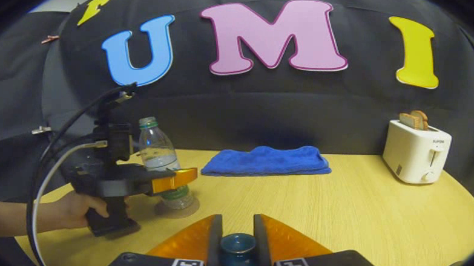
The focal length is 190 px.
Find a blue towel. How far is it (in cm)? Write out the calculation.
Pixel: (266, 161)
Opposite edges: (209, 161), (326, 160)
Apparent span = √((326 − 209)² + (161 − 160)²) = 117 px
Real span ≈ 35.6 cm
Distance = focal length × real span / apparent span = 190 × 35.6 / 117 = 57.8 cm
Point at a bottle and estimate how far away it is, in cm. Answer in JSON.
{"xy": [158, 153], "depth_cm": 32.7}
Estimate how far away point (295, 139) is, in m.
0.60
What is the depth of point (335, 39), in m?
0.40
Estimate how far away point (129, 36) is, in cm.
53.0
